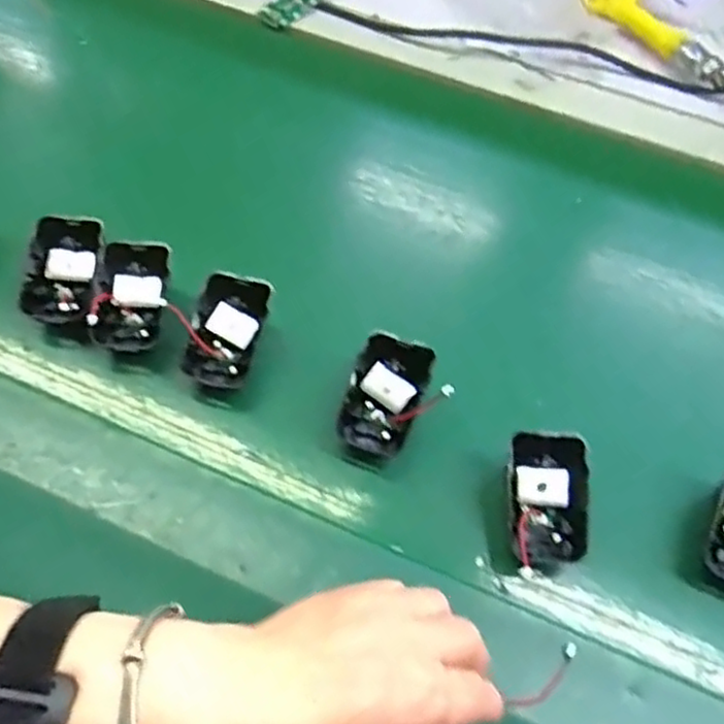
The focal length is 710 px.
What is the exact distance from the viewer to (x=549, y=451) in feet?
1.287

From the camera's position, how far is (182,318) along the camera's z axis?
43.0 centimetres

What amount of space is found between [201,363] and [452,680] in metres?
0.242

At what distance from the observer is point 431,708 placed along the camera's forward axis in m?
0.259

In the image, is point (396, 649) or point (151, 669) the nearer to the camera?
point (151, 669)

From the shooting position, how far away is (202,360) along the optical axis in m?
0.437

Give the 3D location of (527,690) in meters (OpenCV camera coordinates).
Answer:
(0.082, 0.163, 0.352)

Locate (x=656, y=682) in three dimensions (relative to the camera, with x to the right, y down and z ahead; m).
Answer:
(0.150, 0.163, 0.361)

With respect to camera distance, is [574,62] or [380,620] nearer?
[380,620]

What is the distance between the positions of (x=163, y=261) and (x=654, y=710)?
37.2cm

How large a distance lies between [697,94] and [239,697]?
593 millimetres

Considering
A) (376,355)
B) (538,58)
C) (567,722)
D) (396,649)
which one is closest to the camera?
(396,649)

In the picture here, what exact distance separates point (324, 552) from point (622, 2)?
1.913 ft

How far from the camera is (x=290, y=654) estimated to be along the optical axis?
0.861ft

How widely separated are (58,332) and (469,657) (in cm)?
31.9

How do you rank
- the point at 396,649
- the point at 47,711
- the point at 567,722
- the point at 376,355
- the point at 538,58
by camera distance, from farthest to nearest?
the point at 538,58, the point at 376,355, the point at 567,722, the point at 396,649, the point at 47,711

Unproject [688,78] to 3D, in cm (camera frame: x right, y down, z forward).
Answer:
(28.1, -24.4, 61.2)

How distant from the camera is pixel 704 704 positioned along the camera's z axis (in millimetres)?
358

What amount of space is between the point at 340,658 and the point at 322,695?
16 millimetres

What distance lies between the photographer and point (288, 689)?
9.89 inches

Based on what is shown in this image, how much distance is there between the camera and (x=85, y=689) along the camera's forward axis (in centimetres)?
23.9

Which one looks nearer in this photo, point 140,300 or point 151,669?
point 151,669

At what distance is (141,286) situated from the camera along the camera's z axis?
0.464 m
